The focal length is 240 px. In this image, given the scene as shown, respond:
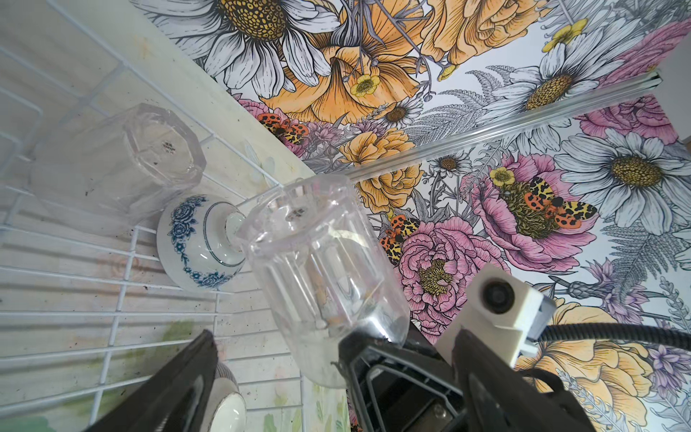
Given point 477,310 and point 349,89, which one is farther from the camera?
point 349,89

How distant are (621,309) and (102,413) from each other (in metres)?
0.94

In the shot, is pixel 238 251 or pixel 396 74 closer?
pixel 238 251

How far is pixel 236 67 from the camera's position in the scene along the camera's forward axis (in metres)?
0.45

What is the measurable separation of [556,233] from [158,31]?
94.3 cm

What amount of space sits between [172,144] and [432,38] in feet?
1.58

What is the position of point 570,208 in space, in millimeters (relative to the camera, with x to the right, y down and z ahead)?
(625, 3, 645)

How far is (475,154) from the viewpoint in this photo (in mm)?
764

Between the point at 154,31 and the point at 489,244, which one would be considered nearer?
the point at 154,31

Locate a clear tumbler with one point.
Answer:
(321, 276)

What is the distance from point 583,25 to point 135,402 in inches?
31.04

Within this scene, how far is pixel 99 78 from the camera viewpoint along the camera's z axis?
0.863 feet

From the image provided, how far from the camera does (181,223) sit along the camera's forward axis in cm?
25.5

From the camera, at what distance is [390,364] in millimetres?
127

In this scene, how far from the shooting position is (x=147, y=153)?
177mm

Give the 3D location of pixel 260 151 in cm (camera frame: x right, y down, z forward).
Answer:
(-16.8, -11.6, 53.4)

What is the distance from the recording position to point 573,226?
63.4cm

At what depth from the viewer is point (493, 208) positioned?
0.71 m
